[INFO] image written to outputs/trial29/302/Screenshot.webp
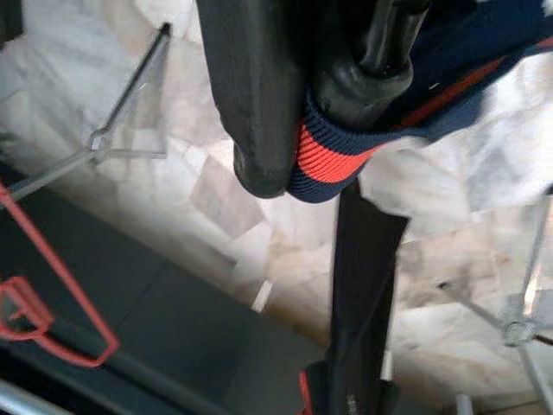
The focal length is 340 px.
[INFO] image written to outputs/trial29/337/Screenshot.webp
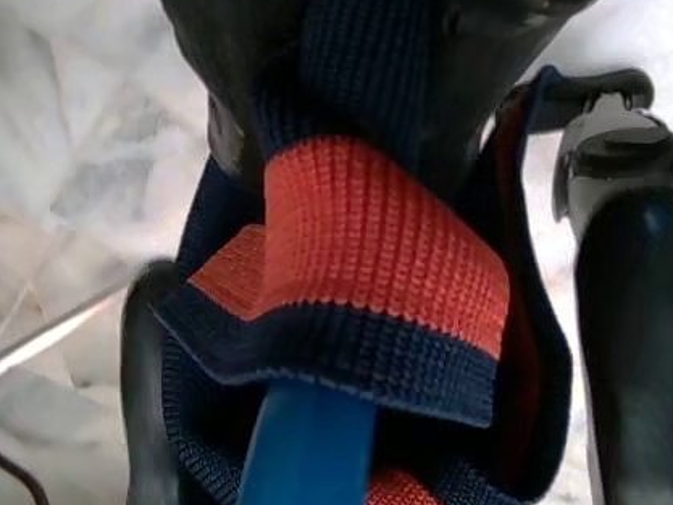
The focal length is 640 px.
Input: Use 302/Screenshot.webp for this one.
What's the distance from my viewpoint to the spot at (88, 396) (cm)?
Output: It's 95.0 cm away.
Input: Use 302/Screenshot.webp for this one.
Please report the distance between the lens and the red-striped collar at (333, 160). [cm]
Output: Approximately 7.1 cm.
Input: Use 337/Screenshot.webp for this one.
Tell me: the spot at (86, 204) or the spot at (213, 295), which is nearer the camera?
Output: Closer: the spot at (213, 295)
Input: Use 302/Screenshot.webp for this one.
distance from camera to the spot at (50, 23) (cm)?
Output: Roughly 99.2 cm from the viewpoint.
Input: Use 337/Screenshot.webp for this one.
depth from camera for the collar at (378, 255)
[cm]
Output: It's about 5.7 cm away.
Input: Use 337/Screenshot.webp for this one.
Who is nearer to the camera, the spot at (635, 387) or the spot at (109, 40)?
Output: The spot at (635, 387).
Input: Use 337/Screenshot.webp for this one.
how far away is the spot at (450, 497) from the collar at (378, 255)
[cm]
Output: Somewhere around 4.2 cm.
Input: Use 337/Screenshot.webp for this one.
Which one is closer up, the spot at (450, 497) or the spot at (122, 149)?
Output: the spot at (450, 497)
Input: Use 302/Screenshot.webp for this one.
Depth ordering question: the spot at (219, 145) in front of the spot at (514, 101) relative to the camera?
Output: No.
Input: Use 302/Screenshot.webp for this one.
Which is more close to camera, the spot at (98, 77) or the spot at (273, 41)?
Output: Pretty sure it's the spot at (273, 41).
